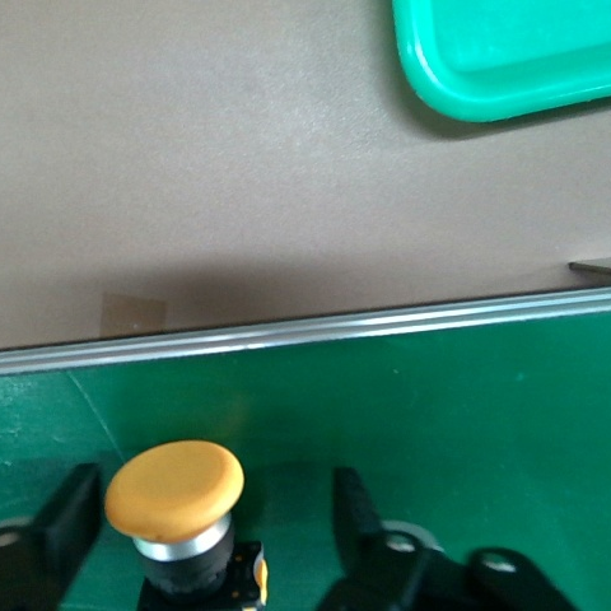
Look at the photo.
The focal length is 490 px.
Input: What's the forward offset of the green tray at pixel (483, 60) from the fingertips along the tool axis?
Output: around 4.3 cm
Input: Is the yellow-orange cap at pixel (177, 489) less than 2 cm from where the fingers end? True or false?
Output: false
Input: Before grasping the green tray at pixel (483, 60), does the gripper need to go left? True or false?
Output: false
